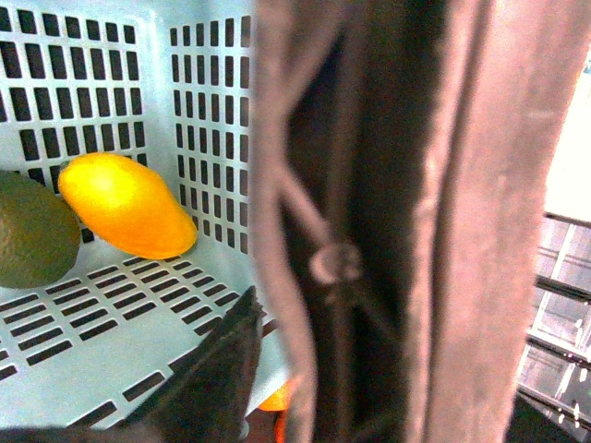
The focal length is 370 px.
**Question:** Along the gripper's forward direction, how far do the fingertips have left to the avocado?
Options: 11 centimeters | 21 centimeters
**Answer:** 11 centimeters

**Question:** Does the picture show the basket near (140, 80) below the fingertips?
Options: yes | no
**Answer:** no

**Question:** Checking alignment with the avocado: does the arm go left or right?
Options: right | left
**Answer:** left

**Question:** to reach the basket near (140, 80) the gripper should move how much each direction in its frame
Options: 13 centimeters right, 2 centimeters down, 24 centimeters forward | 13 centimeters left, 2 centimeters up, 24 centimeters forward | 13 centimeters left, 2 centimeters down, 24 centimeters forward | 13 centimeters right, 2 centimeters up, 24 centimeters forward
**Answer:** 13 centimeters left, 2 centimeters up, 24 centimeters forward

